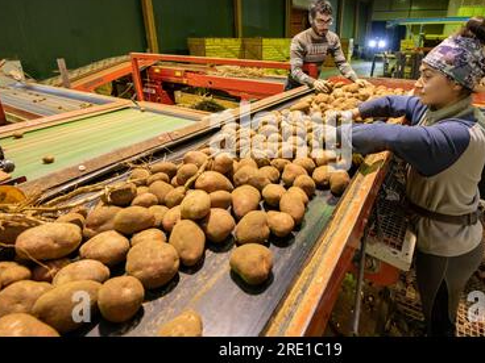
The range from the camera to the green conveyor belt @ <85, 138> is 2.24 m.
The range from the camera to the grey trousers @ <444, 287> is 1.98 m.
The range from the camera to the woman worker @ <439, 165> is 1.55 m.
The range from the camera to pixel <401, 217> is 1.91 m.
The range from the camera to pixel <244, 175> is 1.48 m.
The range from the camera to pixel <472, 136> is 1.54 m.
